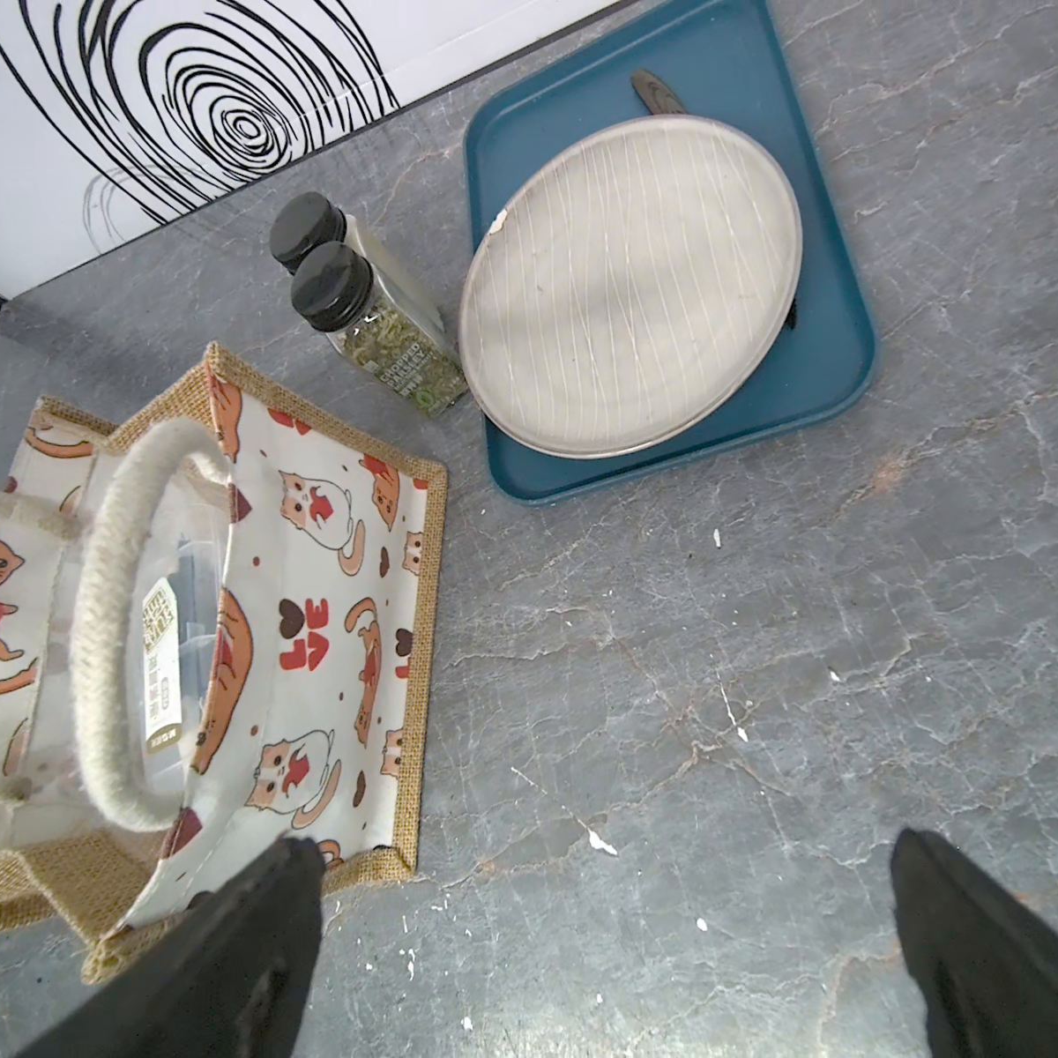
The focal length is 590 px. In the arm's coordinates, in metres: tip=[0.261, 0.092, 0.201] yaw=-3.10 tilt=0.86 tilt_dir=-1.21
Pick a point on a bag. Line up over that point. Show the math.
Bag: pixel (328, 569)
Where the gripper would land: (756, 794)
Gap right in the image ≈ -0.175 m
Gap up in the image ≈ 0.088 m
Image right, in the arm's axes = (cos(yaw), sin(yaw)) = (cos(-3.10), sin(-3.10)) = (-0.999, -0.042)
Image up, in the arm's axes = (-sin(yaw), cos(yaw)) = (0.042, -0.999)
Move = gap right × image right + gap up × image up = -0.175 × (-0.999, -0.042) + 0.088 × (0.042, -0.999) = (0.179, -0.081) m
New position = tip + move = (0.261, 0.092) + (0.179, -0.081) = (0.440, 0.011) m
Length of the move = √(0.179² + (-0.081)²) = 0.196 m
Lined up already (within 0.02 m)? 0.196 ≥ 0.02, so no
